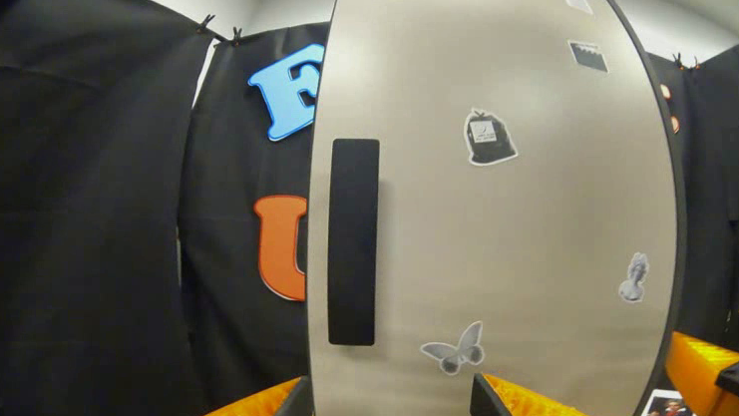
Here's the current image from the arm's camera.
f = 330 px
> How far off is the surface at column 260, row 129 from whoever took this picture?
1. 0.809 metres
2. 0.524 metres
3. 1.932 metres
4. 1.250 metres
1
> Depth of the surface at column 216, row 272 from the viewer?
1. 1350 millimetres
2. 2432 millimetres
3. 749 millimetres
3
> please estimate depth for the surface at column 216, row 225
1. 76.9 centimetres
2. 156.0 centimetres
1
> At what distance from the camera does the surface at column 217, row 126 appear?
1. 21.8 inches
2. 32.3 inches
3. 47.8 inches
2
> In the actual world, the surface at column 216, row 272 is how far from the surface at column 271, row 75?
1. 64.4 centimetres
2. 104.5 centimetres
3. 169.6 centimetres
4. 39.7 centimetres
1
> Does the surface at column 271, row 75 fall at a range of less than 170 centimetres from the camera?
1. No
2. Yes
2
